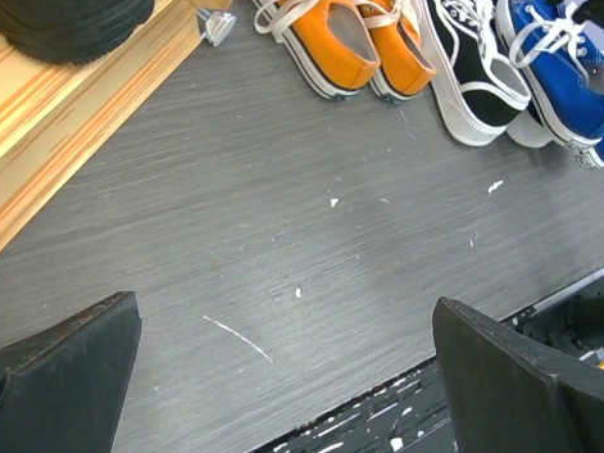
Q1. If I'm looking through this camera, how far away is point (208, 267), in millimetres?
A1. roughly 460 millimeters

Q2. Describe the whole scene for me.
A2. Orange, black-and-white and blue canvas shoes are lined up at the top right of a scuffed dark grey surface with a wood-like grain. A light wooden piece with a dark object on it is at the upper left. Two dark gripper fingers reach in from the bottom corners, and a worn black edge runs along the lower right.

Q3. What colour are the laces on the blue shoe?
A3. The laces on the blue shoe are white.

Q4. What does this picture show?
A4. It shows a gripper's view of a scratched grey surface with several colourful canvas shoes along the top and a light wooden piece at the upper left.

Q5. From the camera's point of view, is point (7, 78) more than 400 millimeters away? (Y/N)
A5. N

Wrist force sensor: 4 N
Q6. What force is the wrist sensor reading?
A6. 4 N

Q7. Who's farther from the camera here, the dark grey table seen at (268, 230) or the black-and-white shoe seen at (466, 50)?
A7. the black-and-white shoe

